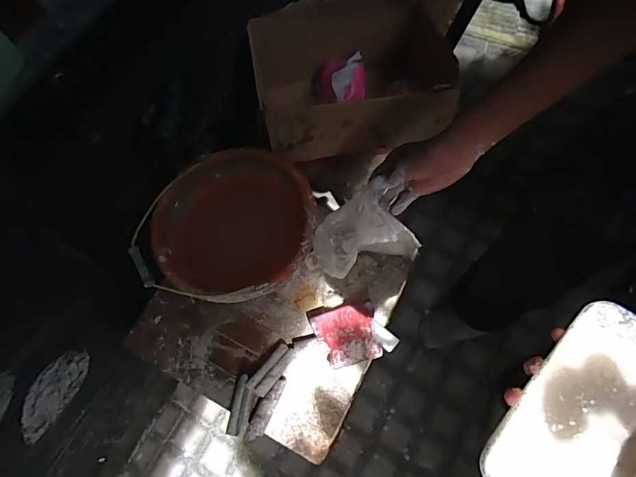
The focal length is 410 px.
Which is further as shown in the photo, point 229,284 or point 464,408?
point 464,408

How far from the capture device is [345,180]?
0.867 m

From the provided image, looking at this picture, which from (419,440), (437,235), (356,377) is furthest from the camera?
(437,235)

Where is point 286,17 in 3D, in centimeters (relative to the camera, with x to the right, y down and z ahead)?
(-5.9, -41.0, 75.5)

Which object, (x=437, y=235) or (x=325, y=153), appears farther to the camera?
(x=437, y=235)

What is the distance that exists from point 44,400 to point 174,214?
400 mm

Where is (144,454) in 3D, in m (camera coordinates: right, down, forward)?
(-0.469, 0.584, 1.098)

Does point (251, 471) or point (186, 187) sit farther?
point (251, 471)

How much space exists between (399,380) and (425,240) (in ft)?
1.429

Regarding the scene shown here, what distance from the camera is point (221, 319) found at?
809mm

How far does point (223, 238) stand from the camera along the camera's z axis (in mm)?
730

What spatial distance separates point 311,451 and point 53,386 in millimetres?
470

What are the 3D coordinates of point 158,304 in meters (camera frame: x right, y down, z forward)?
(-0.321, 0.133, 0.815)

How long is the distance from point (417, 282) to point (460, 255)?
0.512 feet

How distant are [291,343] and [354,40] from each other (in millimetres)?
617

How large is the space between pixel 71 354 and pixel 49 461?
26.8 centimetres

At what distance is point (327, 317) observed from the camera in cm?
76.0

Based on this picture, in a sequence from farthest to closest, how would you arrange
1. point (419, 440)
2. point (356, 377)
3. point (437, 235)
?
point (437, 235) > point (419, 440) > point (356, 377)

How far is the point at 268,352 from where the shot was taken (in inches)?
30.50

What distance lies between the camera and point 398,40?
83.2cm

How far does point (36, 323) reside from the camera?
2.038 ft

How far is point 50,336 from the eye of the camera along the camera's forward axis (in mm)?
651

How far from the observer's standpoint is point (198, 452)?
109.2 cm
